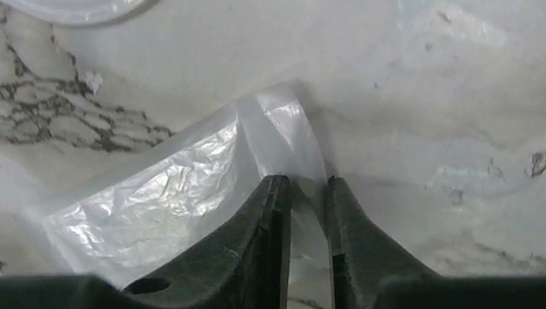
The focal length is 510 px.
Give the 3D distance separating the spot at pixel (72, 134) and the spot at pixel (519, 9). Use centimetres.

Straight line: 13.4 centimetres.

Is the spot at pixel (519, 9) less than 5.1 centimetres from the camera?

no

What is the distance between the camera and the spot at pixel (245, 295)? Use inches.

It's about 3.0 inches away.

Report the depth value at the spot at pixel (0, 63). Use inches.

About 6.1 inches.

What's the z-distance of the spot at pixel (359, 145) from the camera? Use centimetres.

It's about 14.5 centimetres away.

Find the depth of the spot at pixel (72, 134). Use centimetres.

That's 16.0 centimetres.

